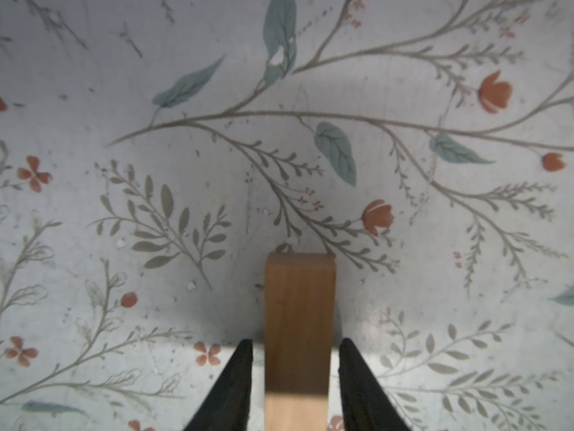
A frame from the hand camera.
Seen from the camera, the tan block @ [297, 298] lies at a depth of 81 mm.
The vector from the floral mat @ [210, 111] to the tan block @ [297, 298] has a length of 66 mm.
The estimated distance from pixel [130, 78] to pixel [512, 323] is 164 mm.
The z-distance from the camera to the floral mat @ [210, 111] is 83 mm.
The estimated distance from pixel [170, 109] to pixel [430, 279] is 111 mm.
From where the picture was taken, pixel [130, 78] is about 82 mm away.
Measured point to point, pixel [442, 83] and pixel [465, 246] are 54 mm apart.
